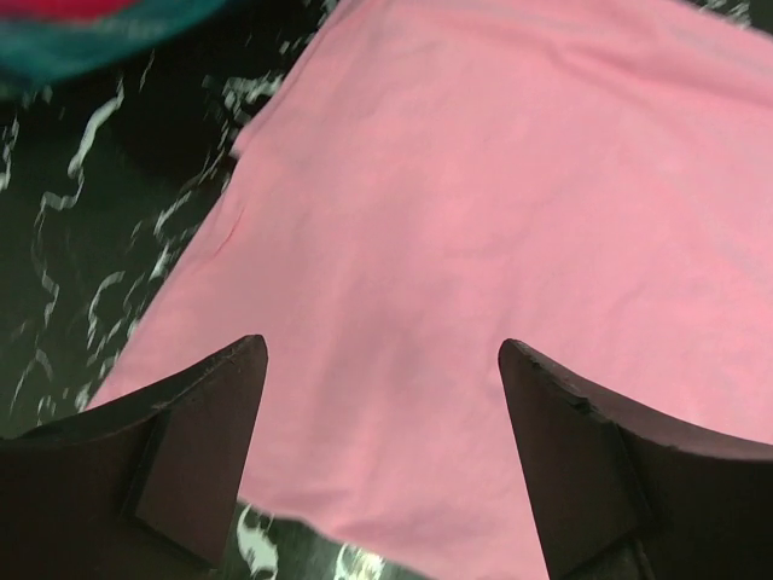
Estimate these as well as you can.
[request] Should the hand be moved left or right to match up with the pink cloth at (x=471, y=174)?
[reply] I'm going with right.
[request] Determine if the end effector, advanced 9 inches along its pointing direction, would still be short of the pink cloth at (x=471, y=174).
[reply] no
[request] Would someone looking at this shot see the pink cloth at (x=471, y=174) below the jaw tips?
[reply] No.
